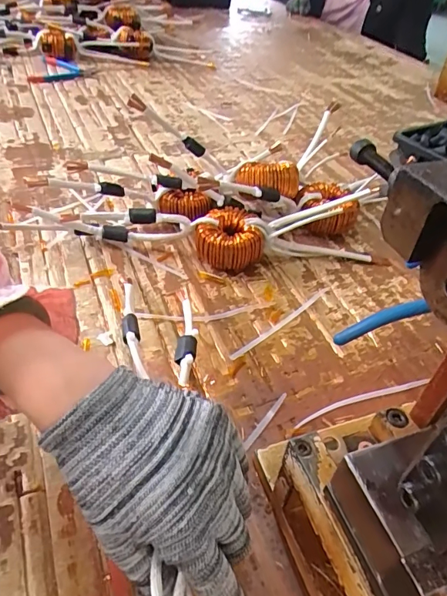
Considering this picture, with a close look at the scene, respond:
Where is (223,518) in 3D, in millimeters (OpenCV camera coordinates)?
(0, 108, 217)

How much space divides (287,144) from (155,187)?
0.31 metres

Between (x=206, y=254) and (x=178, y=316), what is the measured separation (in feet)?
0.31

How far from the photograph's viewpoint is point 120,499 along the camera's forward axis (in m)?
0.20

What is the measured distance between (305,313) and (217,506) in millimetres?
292

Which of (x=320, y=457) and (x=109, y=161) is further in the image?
(x=109, y=161)

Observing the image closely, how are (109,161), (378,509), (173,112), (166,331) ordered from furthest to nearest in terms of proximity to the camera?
(173,112) → (109,161) → (166,331) → (378,509)

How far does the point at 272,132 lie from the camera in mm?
786

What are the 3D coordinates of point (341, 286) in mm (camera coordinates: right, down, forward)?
(137, -13, 513)

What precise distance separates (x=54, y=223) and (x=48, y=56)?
0.61 m

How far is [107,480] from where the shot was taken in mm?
209

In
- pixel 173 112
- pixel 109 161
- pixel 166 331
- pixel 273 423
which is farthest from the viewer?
pixel 173 112

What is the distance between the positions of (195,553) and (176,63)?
1032mm

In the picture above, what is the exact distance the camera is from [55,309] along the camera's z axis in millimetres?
291

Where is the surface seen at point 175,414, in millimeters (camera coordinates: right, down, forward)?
(-26, 62, 235)

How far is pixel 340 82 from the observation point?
99.7 centimetres

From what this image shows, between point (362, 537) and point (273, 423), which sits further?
point (273, 423)

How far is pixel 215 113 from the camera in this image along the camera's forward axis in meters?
0.83

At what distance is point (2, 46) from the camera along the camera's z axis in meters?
0.98

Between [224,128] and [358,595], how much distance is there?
0.71m

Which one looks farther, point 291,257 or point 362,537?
point 291,257

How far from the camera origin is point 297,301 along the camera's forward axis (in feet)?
1.61

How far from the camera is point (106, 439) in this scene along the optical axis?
0.714 feet
